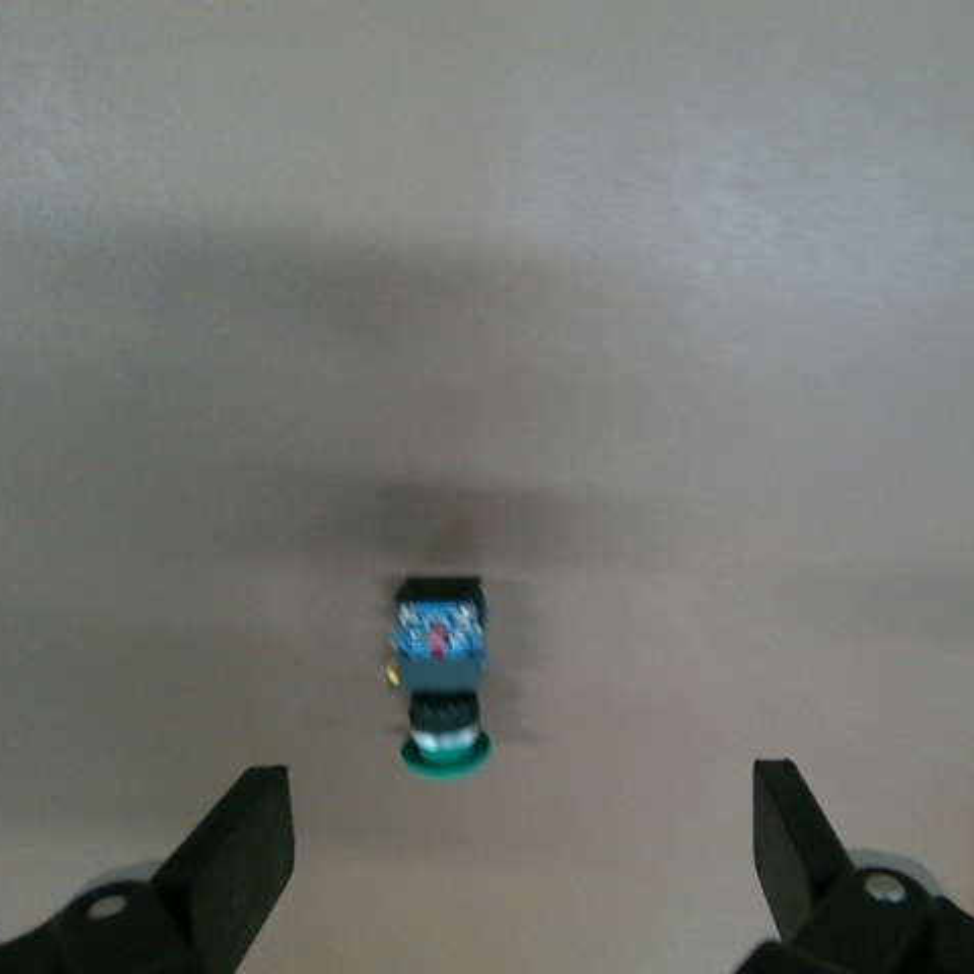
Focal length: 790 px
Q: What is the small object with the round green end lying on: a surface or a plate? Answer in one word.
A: Surface
Q: Is the gripper lined up with the button at (443, 692) to within 40mm?
A: Nope
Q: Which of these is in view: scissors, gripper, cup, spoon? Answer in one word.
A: Gripper
Q: remaining end effector advance to the button at (443, 692)? A rough figure will do. Tell me briefly.
A: 144mm ahead.
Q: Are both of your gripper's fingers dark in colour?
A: Yes, both are dark.
